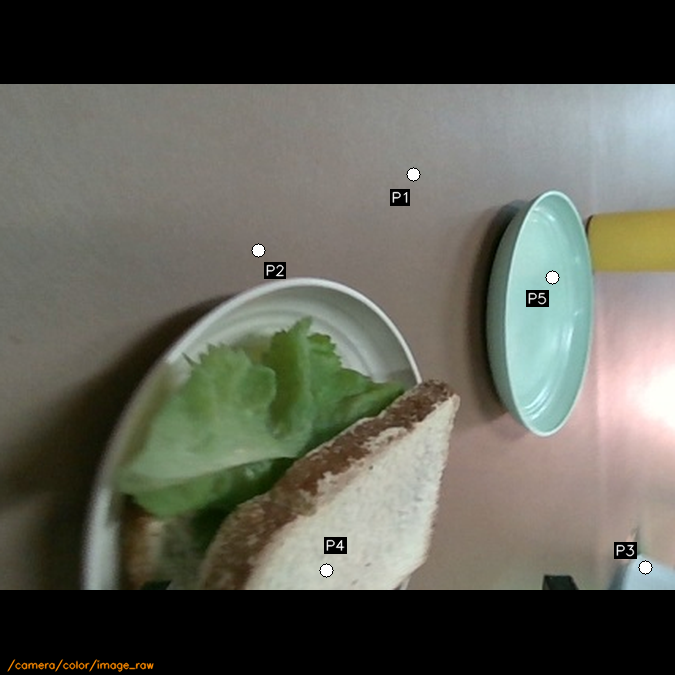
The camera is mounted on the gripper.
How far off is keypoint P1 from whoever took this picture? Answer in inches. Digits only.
14.5

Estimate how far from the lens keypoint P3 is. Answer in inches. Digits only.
32.1

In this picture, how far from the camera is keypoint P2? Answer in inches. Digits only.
10.9

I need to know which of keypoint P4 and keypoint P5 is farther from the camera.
keypoint P5

